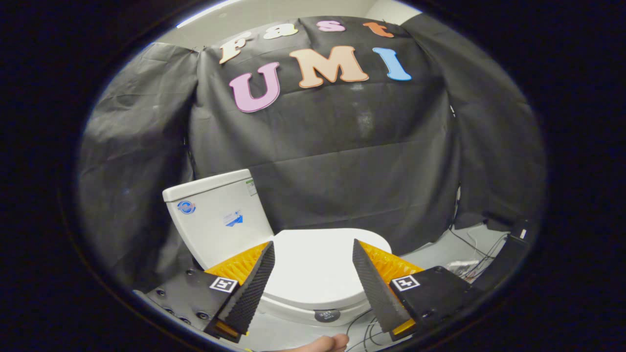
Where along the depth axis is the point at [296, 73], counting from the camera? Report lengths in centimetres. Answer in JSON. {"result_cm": 60.8}
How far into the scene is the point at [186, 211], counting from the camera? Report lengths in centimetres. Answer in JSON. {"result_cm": 31.9}
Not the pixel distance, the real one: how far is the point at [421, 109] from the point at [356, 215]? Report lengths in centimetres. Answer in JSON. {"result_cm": 75.5}
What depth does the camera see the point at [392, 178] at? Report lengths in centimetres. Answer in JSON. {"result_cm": 72.8}
